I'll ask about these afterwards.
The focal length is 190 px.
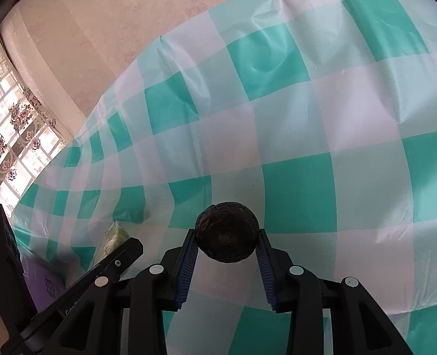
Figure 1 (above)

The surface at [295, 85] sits 123 mm from the camera.
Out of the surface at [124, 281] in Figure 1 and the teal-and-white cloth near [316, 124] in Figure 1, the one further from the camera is the teal-and-white cloth near [316, 124] in Figure 1.
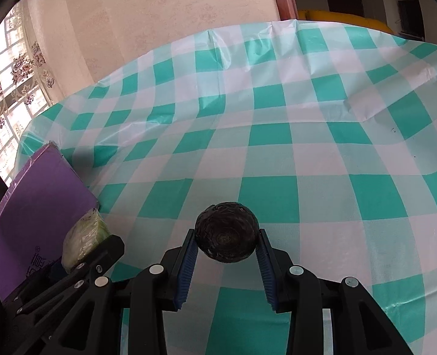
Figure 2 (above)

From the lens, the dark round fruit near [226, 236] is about 106 mm away.
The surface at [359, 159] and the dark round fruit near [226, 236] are 176 mm apart.
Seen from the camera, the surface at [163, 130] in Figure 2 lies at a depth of 351 mm.
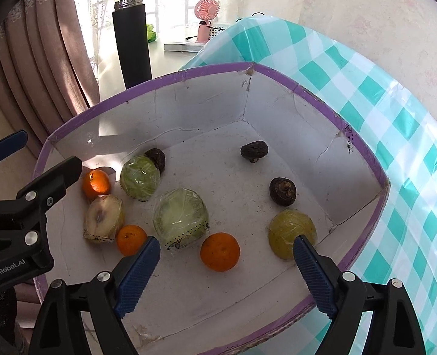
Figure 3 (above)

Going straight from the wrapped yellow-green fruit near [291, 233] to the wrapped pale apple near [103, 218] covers 217 mm.
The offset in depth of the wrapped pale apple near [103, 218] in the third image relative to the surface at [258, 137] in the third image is -117 mm.
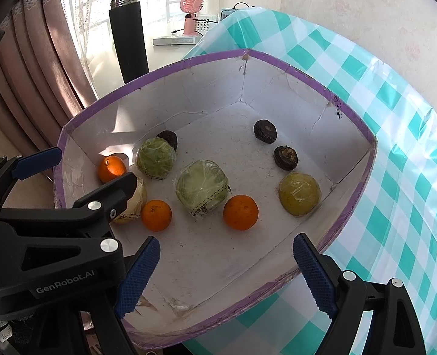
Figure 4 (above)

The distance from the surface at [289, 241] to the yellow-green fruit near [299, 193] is 62 mm.
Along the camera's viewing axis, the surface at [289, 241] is 207 mm out.
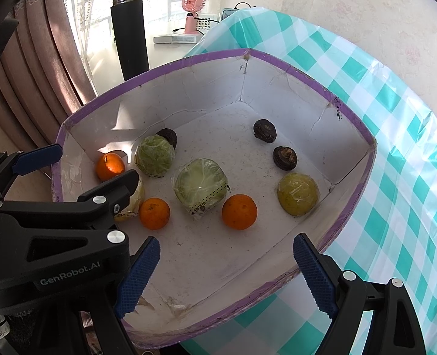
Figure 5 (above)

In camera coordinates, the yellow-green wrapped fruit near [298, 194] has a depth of 222 mm.
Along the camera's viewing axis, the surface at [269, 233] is 224 mm out.
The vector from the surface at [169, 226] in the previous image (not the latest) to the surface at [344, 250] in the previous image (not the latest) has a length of 247 mm.
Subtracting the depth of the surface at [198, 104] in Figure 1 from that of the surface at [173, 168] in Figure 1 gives 34 mm.
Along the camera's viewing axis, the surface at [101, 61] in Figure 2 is 640 mm out.
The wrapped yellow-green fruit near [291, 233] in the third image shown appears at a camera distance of 190 mm.
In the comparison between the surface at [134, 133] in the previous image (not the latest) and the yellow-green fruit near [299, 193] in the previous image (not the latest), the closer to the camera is the yellow-green fruit near [299, 193] in the previous image (not the latest).
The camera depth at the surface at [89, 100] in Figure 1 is 596 mm.
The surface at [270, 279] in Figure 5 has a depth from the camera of 105 mm.
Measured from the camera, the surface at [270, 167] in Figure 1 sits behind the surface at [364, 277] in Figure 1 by 74 mm.
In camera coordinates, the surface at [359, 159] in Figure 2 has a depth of 168 mm.
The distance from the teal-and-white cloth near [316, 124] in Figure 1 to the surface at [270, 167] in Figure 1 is 51 mm.
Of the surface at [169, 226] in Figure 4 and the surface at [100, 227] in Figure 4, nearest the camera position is the surface at [100, 227] in Figure 4.
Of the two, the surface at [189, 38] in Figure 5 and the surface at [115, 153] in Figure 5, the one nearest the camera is the surface at [115, 153] in Figure 5.
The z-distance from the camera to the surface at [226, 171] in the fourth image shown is 269 mm.
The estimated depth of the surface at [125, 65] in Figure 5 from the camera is 322 mm.
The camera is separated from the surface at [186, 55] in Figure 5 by 253 mm.
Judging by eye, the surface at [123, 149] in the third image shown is 247 mm from the camera.
